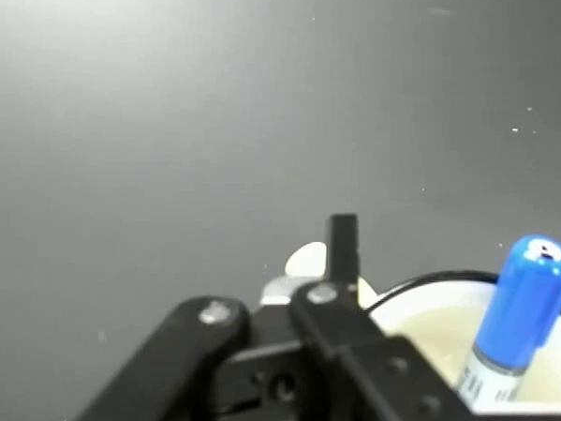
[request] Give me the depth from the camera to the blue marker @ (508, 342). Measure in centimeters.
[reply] 16.4 cm
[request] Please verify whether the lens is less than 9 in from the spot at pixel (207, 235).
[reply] no
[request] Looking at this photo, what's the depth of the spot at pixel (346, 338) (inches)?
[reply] 4.2 in
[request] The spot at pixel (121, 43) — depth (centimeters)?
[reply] 32.9 cm
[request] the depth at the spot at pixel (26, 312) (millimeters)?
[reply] 297 mm
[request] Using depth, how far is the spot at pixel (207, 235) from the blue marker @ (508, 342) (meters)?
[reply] 0.164 m
